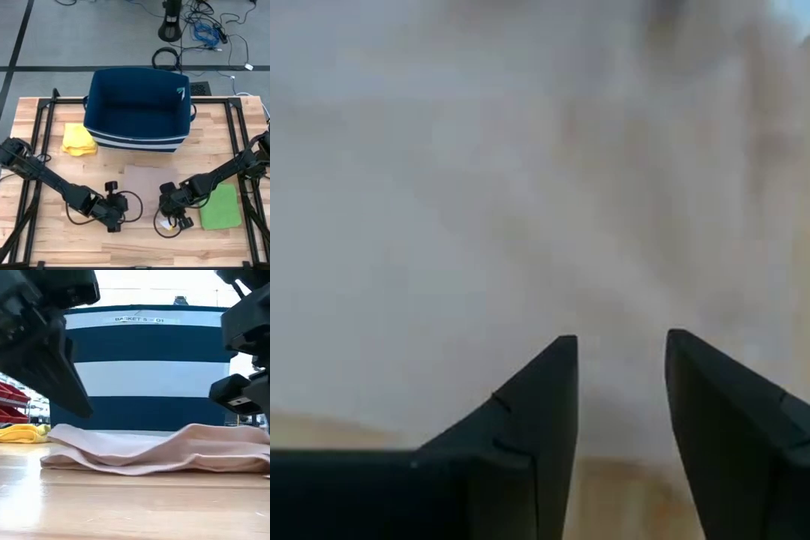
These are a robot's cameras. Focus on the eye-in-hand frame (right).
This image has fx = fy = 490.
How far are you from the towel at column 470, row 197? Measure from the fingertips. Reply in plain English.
Around 9 centimetres, I'd say.
